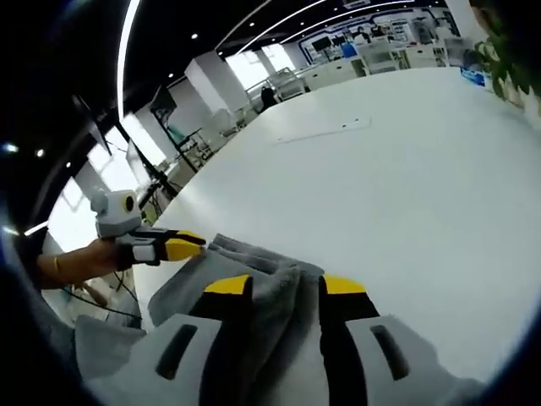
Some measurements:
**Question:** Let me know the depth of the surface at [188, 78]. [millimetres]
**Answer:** 3933 millimetres

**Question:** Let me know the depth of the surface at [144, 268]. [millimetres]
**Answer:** 405 millimetres

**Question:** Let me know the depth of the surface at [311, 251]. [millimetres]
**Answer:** 194 millimetres

